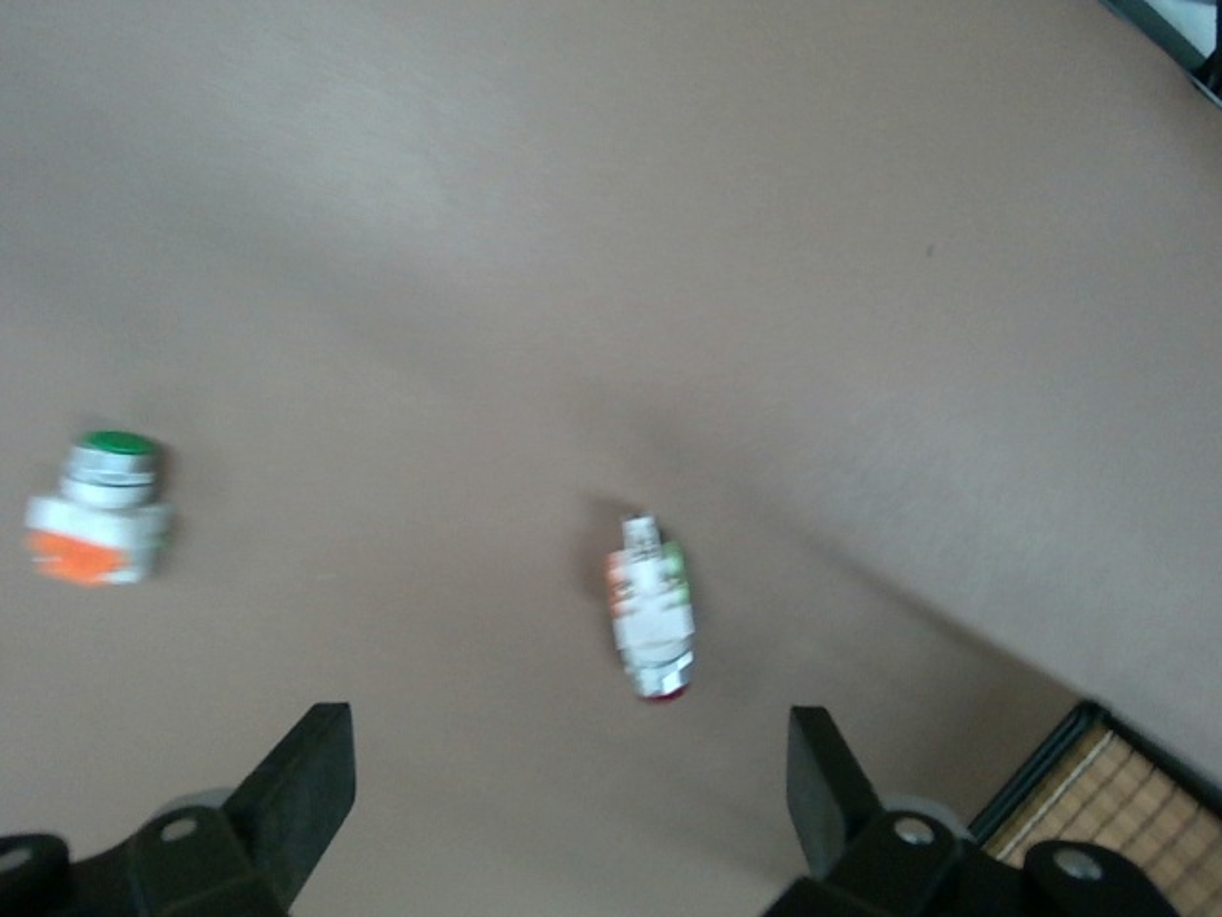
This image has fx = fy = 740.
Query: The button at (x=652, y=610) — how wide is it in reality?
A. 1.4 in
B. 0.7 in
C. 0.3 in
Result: A.
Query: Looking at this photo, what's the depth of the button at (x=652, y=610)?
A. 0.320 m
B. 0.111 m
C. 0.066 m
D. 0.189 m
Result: A.
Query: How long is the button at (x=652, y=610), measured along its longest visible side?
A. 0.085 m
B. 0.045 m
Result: A.
